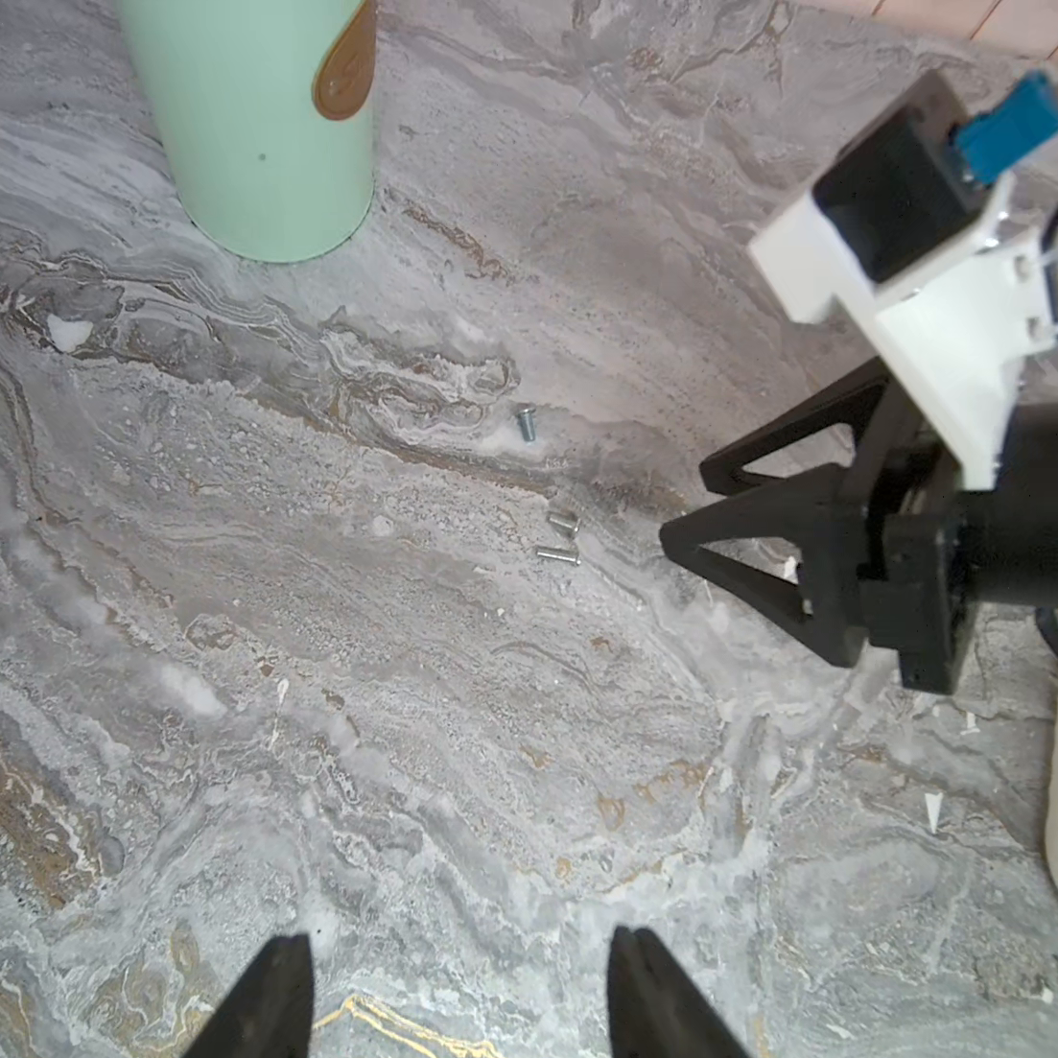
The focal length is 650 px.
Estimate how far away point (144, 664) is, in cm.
29.0
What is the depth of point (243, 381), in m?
0.323
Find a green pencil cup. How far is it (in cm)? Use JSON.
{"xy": [255, 74], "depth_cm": 24.8}
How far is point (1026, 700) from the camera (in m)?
0.338
